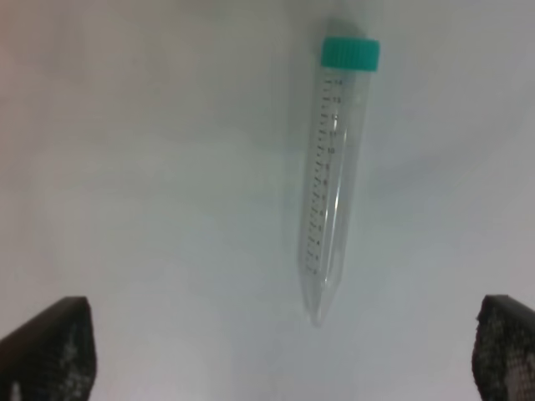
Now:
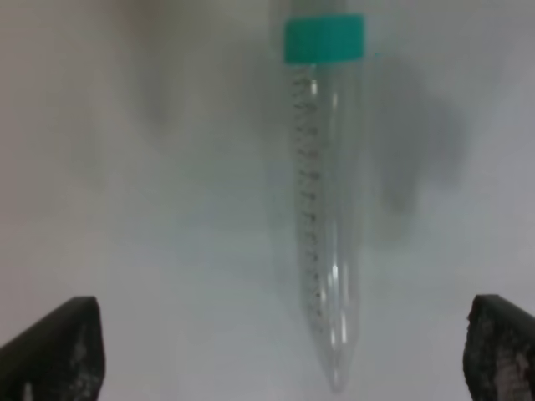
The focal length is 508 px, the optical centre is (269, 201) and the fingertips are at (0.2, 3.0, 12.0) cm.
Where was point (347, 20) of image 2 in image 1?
[369, 44]
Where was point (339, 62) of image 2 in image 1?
[361, 71]
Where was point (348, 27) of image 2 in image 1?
[370, 49]
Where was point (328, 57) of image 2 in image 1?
[355, 66]
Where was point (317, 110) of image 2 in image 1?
[341, 103]
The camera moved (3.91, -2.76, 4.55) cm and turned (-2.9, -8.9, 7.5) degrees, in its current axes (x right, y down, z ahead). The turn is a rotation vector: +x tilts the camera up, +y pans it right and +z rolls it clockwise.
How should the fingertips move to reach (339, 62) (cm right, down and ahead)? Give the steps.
Same point in image 1: (361, 71)
Lens distortion: small
Without the rotation = (361, 71) rotated by (2.9, 8.9, -7.5) degrees = (427, 21)
Shift in x = 427 − 339 = 88 px
Pixels from centre = 427 − 269 = 158 px
Depth = (focal length × move right − pixels from centre × move ahead) / shift = (508 × 3.91 − 158 × 4.55) / 88 = (1986.28 − 718.9) / 88 = 1267.38 / 88 = 14.4 cm
Right of the camera = (x − centre x) × depth / focal length = (339 − 269) × 14.4 / 508 = 2.0 cm
Down from the camera = (y − centre y) × depth / focal length = (62 − 201) × 14.4 / 508 = -3.9 cm
Offset = (right, down, depth) − fingertips = (2.0, -3.9, 14.4) − (0.2, 3.0, 12.0) = (1.8, -6.9, 2.4) cm
Would the fingertips close on that exact spot? no
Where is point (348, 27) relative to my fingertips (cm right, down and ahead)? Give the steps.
Same point in image 1: (370, 49)
Lens distortion: small
Without the rotation = (370, 49) rotated by (2.9, 8.9, -7.5) degrees = (434, -5)
Shift in x = 434 − 348 = 86 px
Pixels from centre = 434 − 269 = 165 px
Depth = (focal length × move right − pixels from centre × move ahead) / shift = (508 × 3.91 − 165 × 4.55) / 86 = (1986.28 − 750.75) / 86 = 1235.53 / 86 = 14.4 cm
Right of the camera = (x − centre x) × depth / focal length = (348 − 269) × 14.4 / 508 = 2.2 cm
Down from the camera = (y − centre y) × depth / focal length = (27 − 201) × 14.4 / 508 = -4.9 cm
Offset = (right, down, depth) − fingertips = (2.2, -4.9, 14.4) − (0.2, 3.0, 12.0) = (2.0, -7.9, 2.4) cm
Would the fingertips close on that exact spot? no
